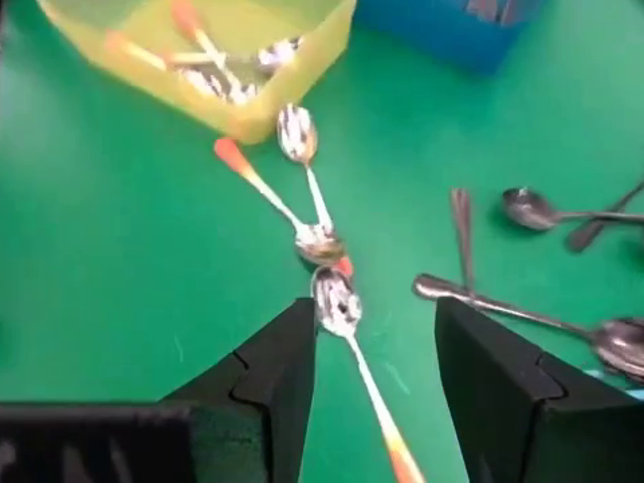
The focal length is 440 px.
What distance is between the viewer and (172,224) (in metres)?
0.384

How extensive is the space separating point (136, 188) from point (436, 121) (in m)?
0.292

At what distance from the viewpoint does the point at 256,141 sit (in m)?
0.413

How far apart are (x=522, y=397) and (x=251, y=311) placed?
29.9 centimetres

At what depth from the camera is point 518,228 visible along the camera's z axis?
0.370 metres

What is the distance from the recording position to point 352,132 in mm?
420

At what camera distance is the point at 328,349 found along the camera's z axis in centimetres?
33.2

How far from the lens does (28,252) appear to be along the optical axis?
0.379 metres

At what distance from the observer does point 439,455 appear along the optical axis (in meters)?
0.298

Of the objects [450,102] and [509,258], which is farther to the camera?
[450,102]

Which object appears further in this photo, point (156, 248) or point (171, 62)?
point (171, 62)

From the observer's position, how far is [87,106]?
449 millimetres

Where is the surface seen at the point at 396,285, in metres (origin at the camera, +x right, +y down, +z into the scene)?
(0.060, 0.035, 0.352)

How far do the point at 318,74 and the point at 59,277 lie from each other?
30.5 cm

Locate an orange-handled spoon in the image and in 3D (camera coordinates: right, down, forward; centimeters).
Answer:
[337,305], at (1.2, 4.9, 33.2)

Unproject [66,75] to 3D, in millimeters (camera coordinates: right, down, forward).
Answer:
(-276, -179, 470)

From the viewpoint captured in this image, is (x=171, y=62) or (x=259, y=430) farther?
(x=171, y=62)

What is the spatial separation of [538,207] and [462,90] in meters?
0.152
